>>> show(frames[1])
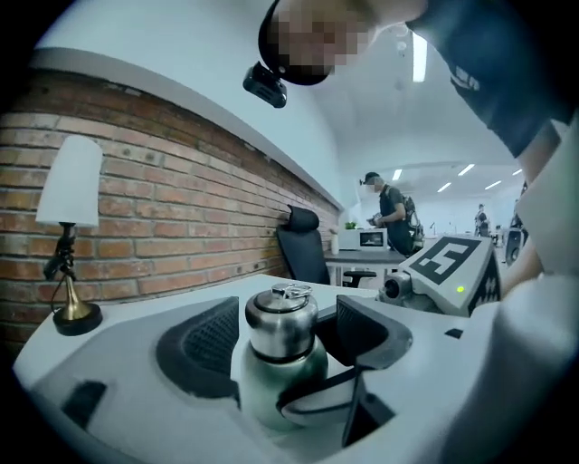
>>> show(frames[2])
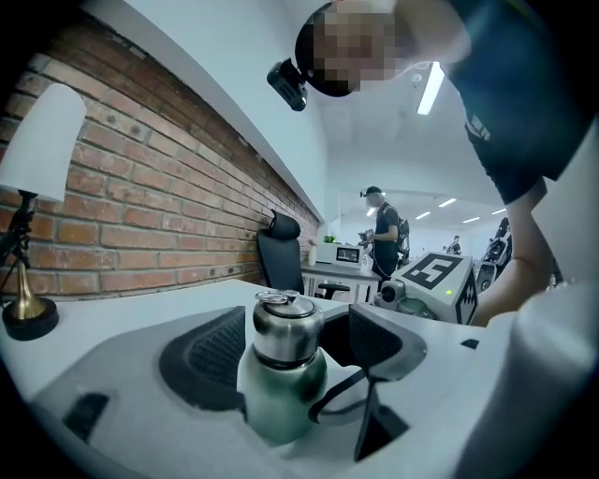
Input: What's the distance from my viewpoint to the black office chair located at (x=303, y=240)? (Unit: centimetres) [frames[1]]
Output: 91.0 cm
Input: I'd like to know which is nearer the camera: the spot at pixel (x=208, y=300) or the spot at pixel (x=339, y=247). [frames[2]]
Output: the spot at pixel (x=208, y=300)
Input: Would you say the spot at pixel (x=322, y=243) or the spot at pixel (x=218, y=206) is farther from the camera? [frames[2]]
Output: the spot at pixel (x=322, y=243)
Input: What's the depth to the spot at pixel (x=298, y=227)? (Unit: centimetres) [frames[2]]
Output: 105.2 cm
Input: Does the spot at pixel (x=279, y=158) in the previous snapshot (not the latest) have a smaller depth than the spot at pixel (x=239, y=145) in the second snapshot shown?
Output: no
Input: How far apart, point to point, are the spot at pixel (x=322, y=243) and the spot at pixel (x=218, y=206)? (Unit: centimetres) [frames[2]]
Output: 137.0 cm
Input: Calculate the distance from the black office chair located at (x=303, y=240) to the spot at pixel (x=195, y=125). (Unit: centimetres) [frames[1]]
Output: 85.5 cm
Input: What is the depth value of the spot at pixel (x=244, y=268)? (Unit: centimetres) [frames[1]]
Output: 63.2 cm
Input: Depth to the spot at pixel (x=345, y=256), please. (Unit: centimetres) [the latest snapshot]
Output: 163.7 cm
